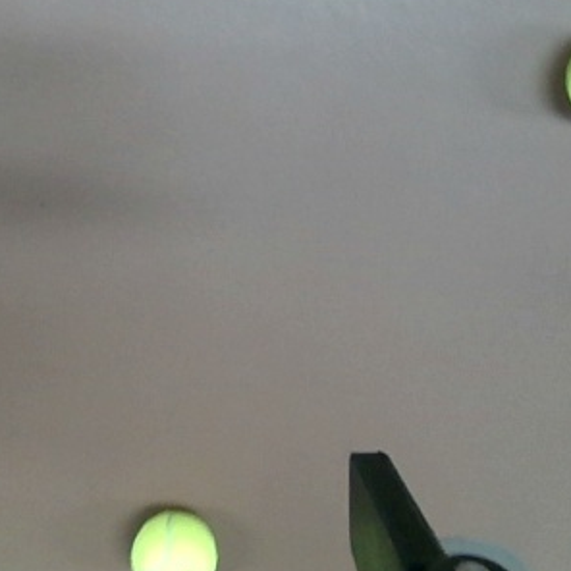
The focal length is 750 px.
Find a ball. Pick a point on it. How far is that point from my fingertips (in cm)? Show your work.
Where the fingertips would meet: pixel (131, 465), depth ≈ 16.4 cm
Ball: pixel (172, 546), depth ≈ 57.1 cm
Forward = object depth − fingertip depth = 57.1 − 16.4 = 40.7 cm
Right of the fingertips ≈ 0.5 cm
Down from the fingertips ≈ 21.1 cm
Distance = √(forward² + right² + down²) = √(40.7² + 0.5² + 21.1²) = 45.8 cm
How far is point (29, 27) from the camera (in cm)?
51.2
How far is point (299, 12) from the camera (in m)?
0.511
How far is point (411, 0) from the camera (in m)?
0.510
